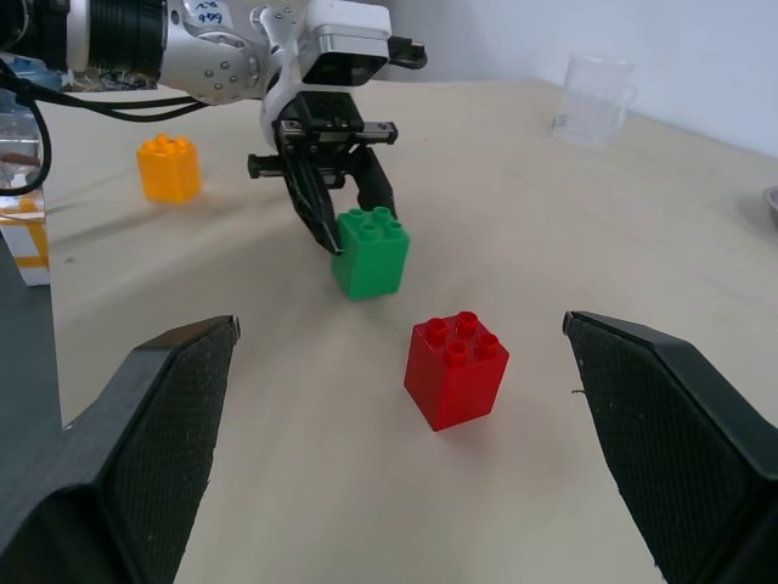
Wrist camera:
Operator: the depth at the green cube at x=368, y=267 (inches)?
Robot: Its depth is about 10.6 in.
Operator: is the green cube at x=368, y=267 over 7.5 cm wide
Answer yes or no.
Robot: No
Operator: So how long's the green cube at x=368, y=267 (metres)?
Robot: I'd guess 0.052 m.
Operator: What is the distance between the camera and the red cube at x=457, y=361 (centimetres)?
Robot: 19.2 cm, roughly.
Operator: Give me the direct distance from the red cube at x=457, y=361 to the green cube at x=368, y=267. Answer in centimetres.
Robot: Close to 9.6 cm.
